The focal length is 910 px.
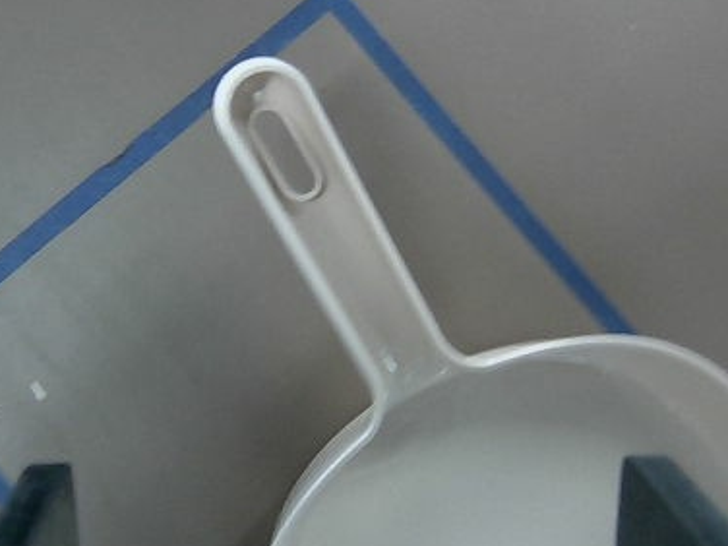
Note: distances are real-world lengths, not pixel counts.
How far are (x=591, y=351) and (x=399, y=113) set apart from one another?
0.122 m

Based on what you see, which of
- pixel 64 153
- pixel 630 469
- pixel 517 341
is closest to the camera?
pixel 630 469

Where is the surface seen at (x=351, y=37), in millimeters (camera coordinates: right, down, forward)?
(-5, -97, 372)

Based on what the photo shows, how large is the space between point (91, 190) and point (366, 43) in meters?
0.128

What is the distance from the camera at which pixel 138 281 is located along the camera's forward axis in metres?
0.362

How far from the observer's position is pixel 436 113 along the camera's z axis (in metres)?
0.379

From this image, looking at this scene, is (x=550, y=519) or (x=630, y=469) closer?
(x=630, y=469)

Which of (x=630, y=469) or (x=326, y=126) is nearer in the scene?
(x=630, y=469)

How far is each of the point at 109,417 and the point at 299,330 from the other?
0.278 ft

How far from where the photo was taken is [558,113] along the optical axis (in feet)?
1.268

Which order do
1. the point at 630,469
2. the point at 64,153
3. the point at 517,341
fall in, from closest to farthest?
1. the point at 630,469
2. the point at 64,153
3. the point at 517,341

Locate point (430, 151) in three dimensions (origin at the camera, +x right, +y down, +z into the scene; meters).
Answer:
(0.027, -0.050, 0.379)

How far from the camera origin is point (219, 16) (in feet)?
1.194

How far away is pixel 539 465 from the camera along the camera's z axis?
0.388 metres

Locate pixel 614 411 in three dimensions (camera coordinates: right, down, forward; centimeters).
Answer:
(10.4, 5.8, 39.2)

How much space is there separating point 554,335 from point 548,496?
0.067 metres

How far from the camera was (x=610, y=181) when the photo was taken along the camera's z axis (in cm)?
39.1

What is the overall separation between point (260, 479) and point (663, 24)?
0.255 metres

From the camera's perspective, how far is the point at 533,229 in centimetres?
38.6

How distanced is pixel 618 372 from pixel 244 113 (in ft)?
0.610

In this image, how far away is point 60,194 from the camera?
0.356 meters

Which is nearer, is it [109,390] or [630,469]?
[630,469]

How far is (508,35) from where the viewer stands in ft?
1.255
